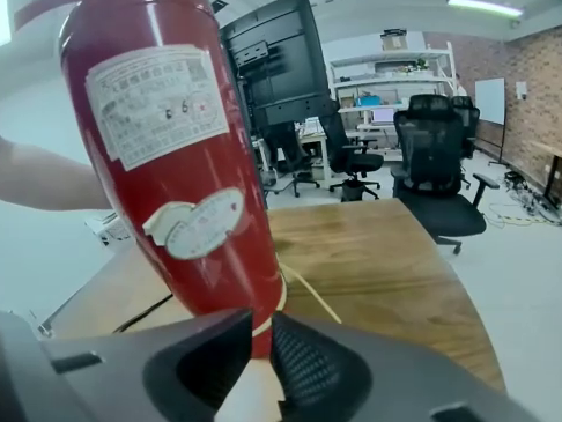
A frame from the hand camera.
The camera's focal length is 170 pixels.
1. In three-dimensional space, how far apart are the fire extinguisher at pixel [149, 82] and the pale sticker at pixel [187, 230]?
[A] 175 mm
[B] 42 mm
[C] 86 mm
[C]
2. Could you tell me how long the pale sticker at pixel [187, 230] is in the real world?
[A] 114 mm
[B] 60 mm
[B]
